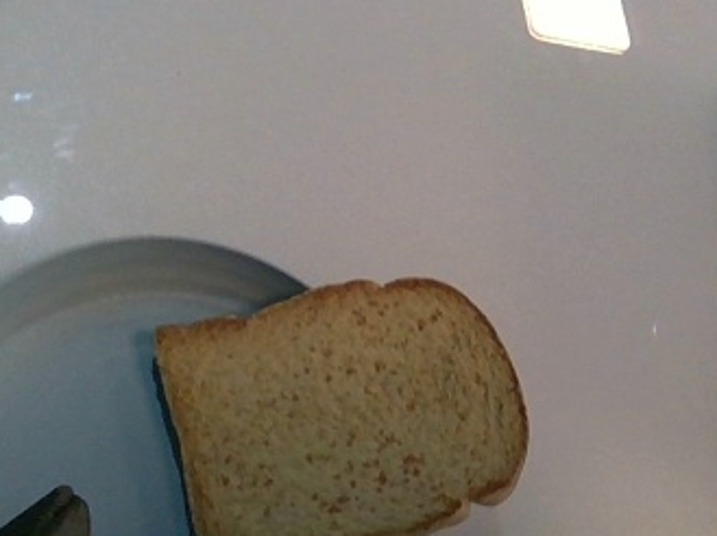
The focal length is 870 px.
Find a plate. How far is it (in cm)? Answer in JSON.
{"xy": [18, 430], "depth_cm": 33.8}
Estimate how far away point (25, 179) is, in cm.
39.3
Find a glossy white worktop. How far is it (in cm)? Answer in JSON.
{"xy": [323, 51], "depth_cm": 48.8}
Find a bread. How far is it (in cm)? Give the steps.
Position in the image: (338, 430)
Edge pixels: (180, 468), (518, 382)
Apparent size = sqrt((518 - 180)^2 + (468 - 382)^2) = 349 px
True size ≈ 14.0 cm
Distance = focal length * true size / apparent size = 870 * 14.0 / 349 = 34.9 cm
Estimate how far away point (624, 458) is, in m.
0.421
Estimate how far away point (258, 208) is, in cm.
42.3
